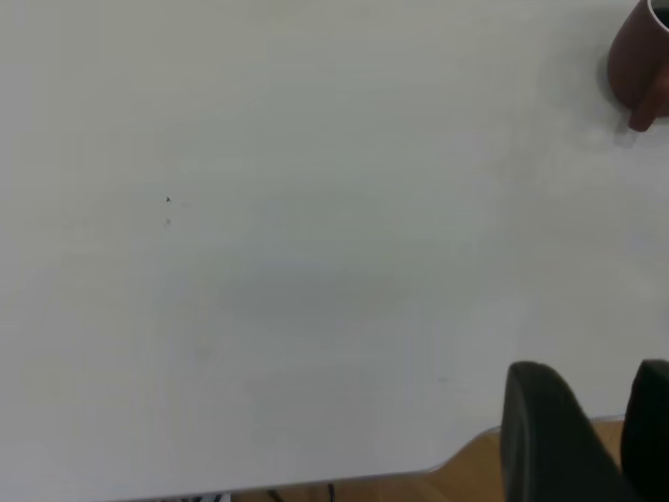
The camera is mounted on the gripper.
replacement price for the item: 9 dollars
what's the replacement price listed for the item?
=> 9 dollars
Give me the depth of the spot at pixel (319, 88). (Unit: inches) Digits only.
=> 23.4
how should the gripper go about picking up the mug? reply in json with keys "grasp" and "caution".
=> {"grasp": "close the fingers around the handle or over the rim", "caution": "keep it upright in case there's liquid inside, and move the camera first to see the whole mug"}
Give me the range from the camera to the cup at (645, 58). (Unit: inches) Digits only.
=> 21.0
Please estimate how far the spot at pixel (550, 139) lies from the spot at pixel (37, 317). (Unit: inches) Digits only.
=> 17.3
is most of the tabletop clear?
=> yes, most of the tabletop is empty.
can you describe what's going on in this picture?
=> it's a view looking down at a mostly empty, pale tabletop with a few small dark specks on it. a dark reddish-brown mug is partly visible in the top right corner. the dark gripper fingers poke in at the bottom right, and there's a brownish surface past the table's edge.
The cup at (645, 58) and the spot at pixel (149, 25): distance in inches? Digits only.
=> 17.3
